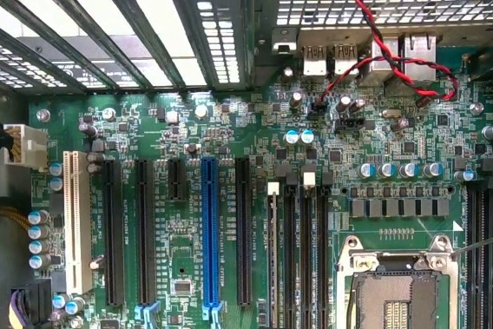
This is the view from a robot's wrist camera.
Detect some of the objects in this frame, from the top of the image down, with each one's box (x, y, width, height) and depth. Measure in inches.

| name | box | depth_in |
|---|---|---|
| cylindrical capacitor | [289, 91, 14, 18] | 7.9 |
| cylindrical capacitor | [336, 95, 16, 19] | 7.9 |
| cylindrical capacitor | [284, 130, 15, 16] | 8.1 |
| white expansion slot | [63, 151, 30, 143] | 8.0 |
| black expansion slot | [235, 158, 18, 148] | 8.1 |
| black expansion slot | [135, 160, 21, 146] | 8.1 |
| black expansion slot | [102, 160, 22, 146] | 8.2 |
| cylindrical capacitor | [424, 162, 20, 16] | 8.0 |
| cylindrical capacitor | [378, 163, 18, 15] | 8.1 |
| cylindrical capacitor | [357, 163, 18, 16] | 8.1 |
| cylindrical capacitor | [399, 163, 19, 15] | 8.0 |
| cylindrical capacitor | [454, 170, 23, 13] | 8.0 |
| cylindrical capacitor | [28, 210, 21, 15] | 8.2 |
| cylindrical capacitor | [28, 226, 21, 14] | 8.2 |
| cylindrical capacitor | [29, 240, 20, 14] | 8.2 |
| cylindrical capacitor | [29, 254, 22, 16] | 8.2 |
| cylindrical capacitor | [52, 293, 18, 16] | 8.3 |
| cylindrical capacitor | [65, 298, 20, 17] | 8.3 |

